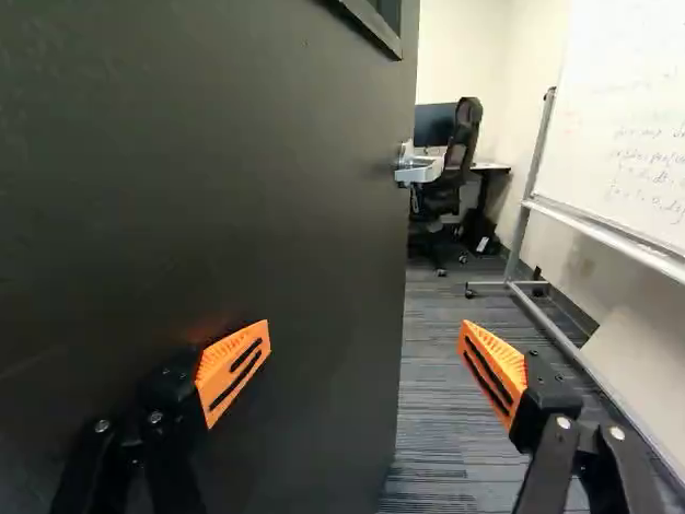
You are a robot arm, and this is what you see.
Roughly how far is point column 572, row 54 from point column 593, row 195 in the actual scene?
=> The distance of point column 572, row 54 from point column 593, row 195 is about 717 millimetres.
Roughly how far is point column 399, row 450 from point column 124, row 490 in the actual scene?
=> The distance of point column 399, row 450 from point column 124, row 490 is about 1085 millimetres.
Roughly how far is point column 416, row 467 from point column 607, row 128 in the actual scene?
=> The distance of point column 416, row 467 from point column 607, row 128 is about 1492 millimetres.
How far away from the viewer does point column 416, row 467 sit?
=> The range from the camera to point column 416, row 467 is 872 millimetres.
